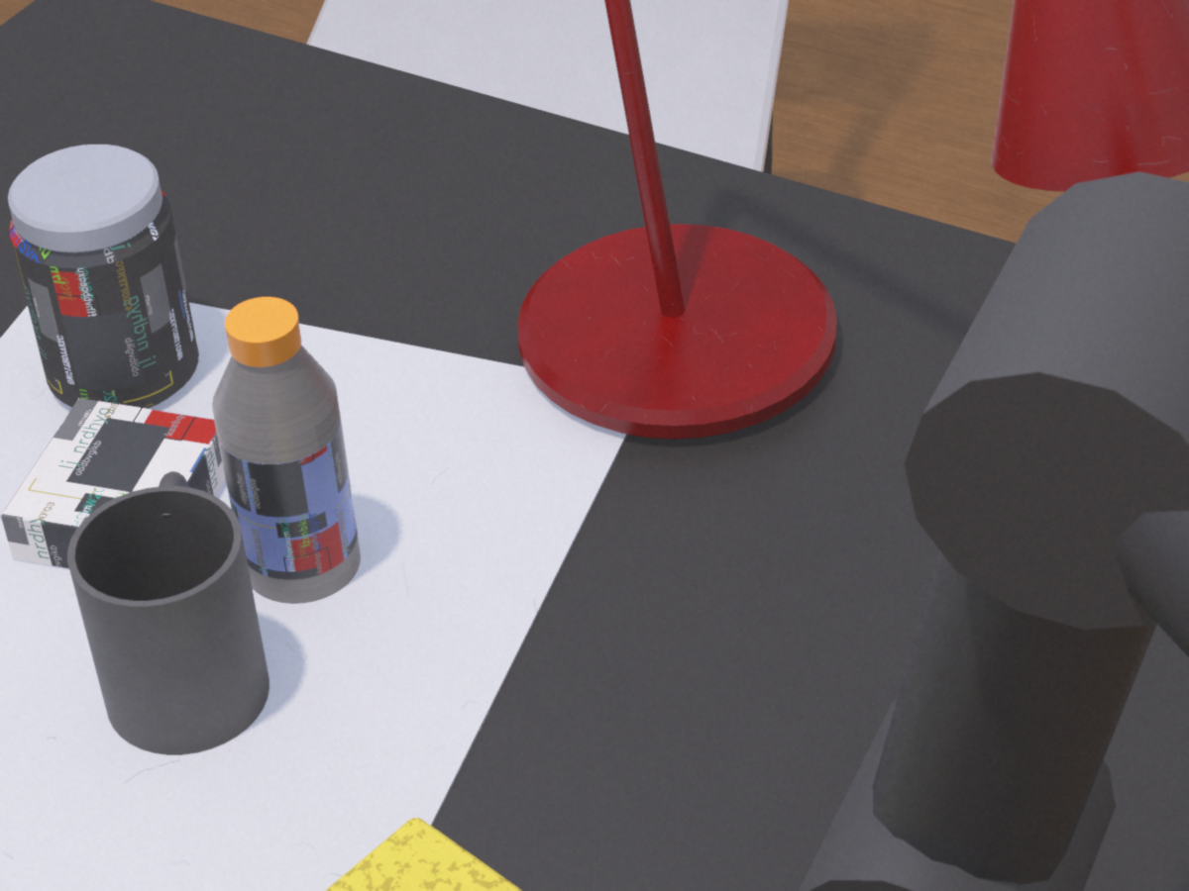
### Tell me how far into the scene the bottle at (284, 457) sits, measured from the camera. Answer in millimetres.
983

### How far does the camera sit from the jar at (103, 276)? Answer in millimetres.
1079

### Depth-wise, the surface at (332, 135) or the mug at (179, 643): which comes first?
mug at (179, 643)

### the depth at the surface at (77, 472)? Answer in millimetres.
1067

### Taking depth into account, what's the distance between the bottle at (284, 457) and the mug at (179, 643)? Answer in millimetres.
95

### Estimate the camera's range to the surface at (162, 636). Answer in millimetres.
929

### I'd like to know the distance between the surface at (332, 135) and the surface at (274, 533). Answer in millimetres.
372

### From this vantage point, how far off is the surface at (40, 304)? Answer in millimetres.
1099

